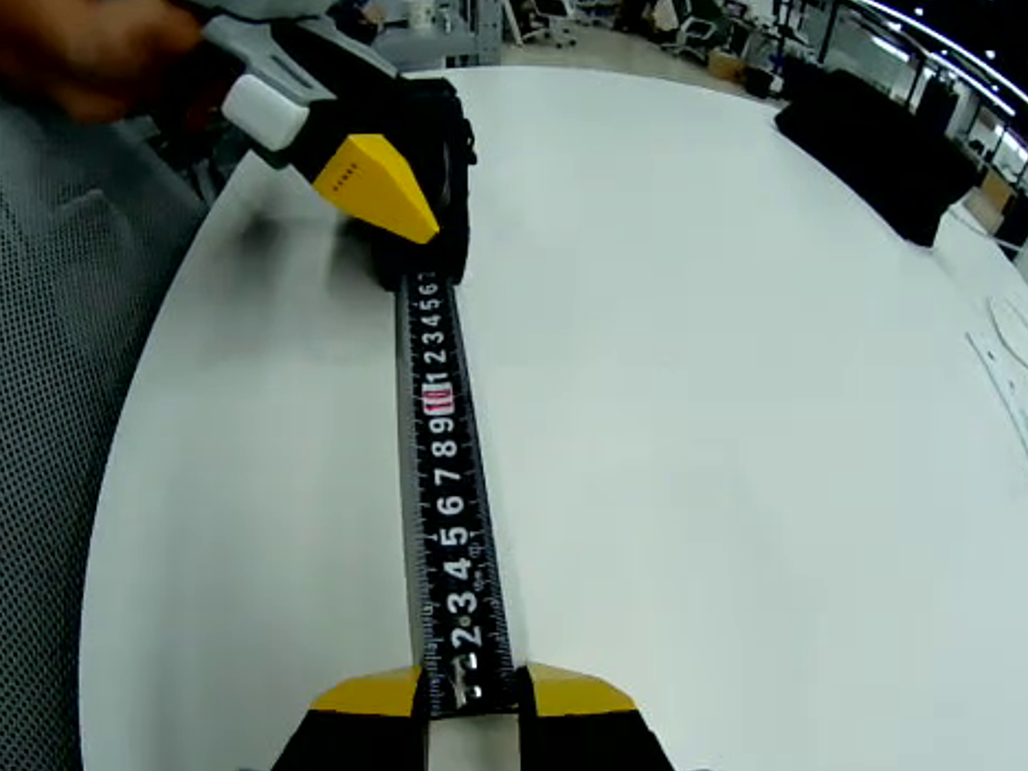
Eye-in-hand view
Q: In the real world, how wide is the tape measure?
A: It's about 2.3cm across.
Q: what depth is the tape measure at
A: 12.3cm from the camera.
